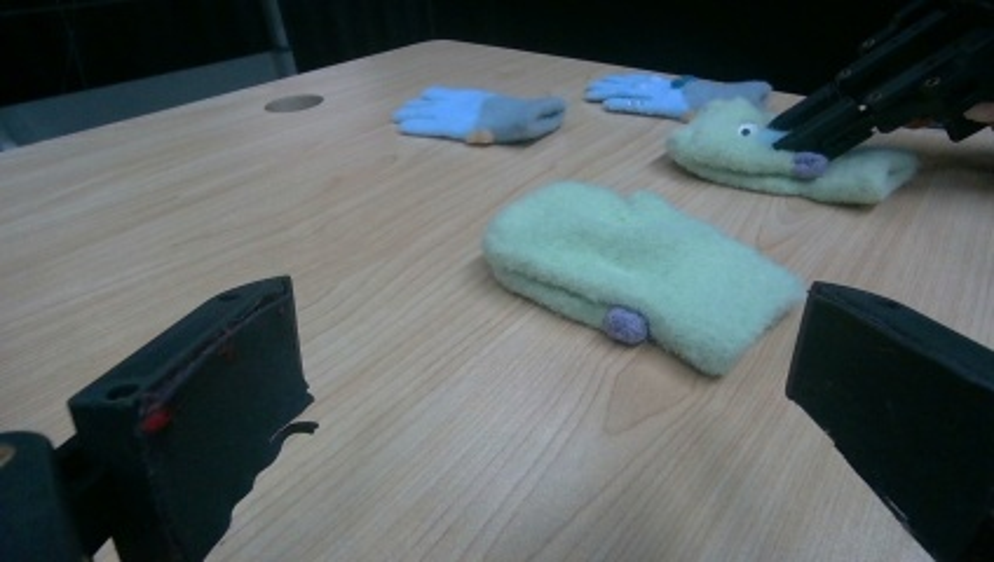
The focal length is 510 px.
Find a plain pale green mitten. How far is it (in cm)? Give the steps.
Position in the image: (622, 263)
Edges: (507, 207), (764, 327)
Span in the image = √((764 - 507)² + (327 - 207)²) = 284 px
Physical span ≈ 10.7 cm
Distance from the camera = focal length × physical span / span in the image = 510 × 10.7 / 284 = 19.2 cm
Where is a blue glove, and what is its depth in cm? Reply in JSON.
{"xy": [470, 115], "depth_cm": 36.4}
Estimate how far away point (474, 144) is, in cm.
34.6
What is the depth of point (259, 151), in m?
0.354
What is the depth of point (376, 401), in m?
0.167
